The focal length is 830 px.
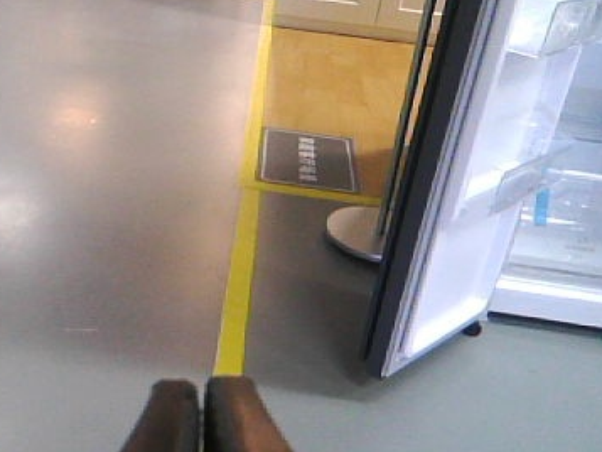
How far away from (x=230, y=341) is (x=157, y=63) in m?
1.846

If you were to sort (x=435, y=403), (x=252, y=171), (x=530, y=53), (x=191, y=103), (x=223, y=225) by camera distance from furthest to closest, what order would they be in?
1. (x=191, y=103)
2. (x=252, y=171)
3. (x=223, y=225)
4. (x=435, y=403)
5. (x=530, y=53)

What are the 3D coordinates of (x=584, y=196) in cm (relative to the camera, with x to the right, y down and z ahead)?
(57.8, -6.1, 181.7)

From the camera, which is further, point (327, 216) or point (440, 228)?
point (327, 216)

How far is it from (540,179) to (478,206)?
0.186 m

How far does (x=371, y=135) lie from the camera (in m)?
2.827

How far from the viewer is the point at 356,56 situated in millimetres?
3673

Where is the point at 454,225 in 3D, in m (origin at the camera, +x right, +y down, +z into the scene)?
(0.260, -0.001, 1.476)

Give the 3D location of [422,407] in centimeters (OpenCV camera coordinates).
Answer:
(22.2, 33.6, 158.8)

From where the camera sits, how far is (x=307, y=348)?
169.5cm

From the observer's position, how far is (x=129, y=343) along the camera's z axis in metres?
1.610

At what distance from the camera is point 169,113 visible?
2757mm

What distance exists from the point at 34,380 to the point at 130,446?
1.472 m

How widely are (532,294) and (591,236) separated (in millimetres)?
170

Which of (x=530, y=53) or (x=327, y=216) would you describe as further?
(x=327, y=216)

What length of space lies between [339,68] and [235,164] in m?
1.171

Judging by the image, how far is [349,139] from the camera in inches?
108.92

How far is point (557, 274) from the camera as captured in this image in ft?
6.282

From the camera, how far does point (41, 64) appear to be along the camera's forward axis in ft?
9.960

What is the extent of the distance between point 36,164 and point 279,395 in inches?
44.05

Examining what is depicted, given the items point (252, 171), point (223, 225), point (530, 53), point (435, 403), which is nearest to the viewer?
point (530, 53)

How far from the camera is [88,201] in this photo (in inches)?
83.38

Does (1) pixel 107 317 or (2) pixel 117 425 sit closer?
(2) pixel 117 425
